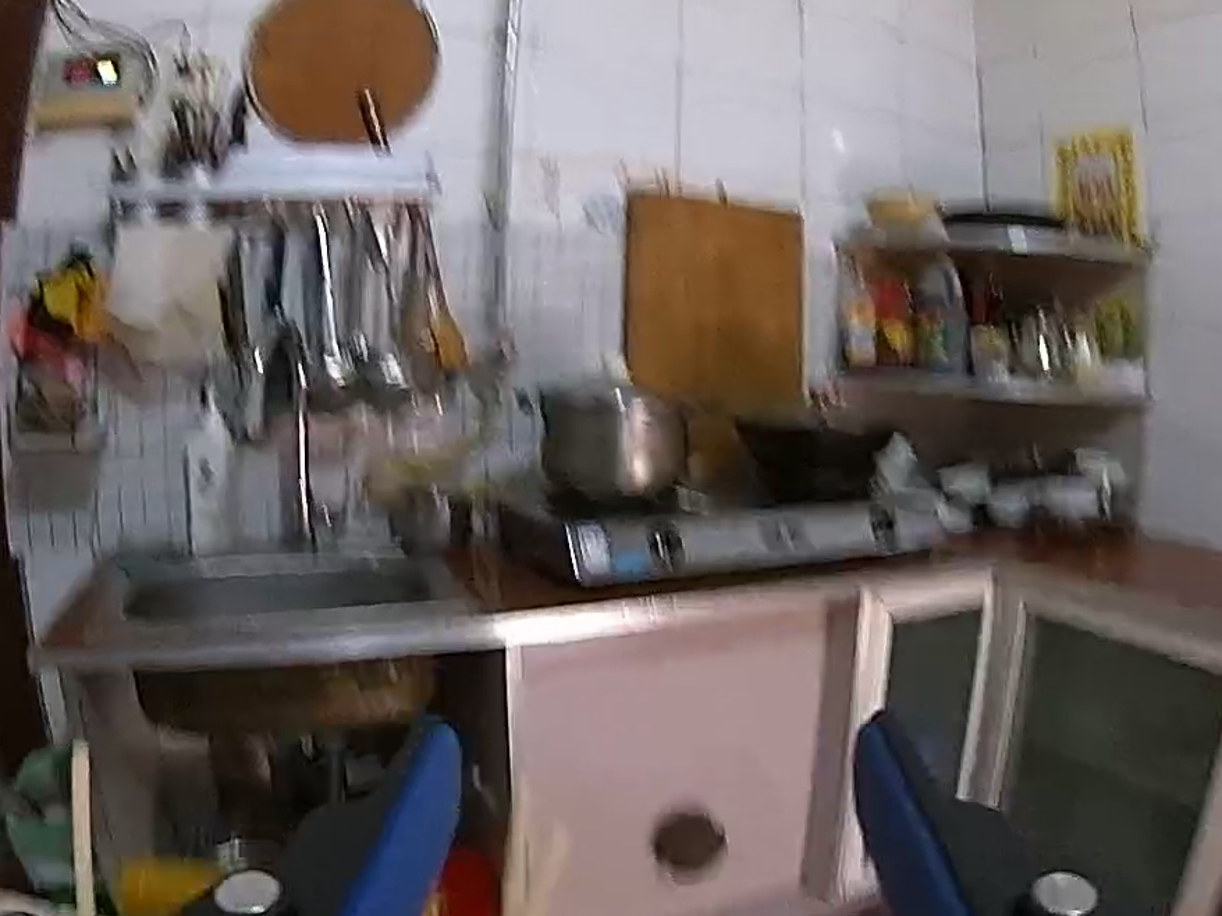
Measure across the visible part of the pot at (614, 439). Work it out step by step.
Actual span ≈ 22.4 cm
Opposite edges: (542, 441), (685, 441)
Span in the image = 685 - 542 = 143 px
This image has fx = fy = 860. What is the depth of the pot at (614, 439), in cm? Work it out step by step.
Depth = focal length · actual span / span in the image = 860 · 22.4 / 143 = 134.7 cm
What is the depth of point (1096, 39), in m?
1.685
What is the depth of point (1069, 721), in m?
1.332
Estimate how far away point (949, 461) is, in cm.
205.4
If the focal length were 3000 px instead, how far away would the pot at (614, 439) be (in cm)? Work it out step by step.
Depth = focal length · actual span / span in the image = 3000 · 22.4 / 143 = 469.9 cm
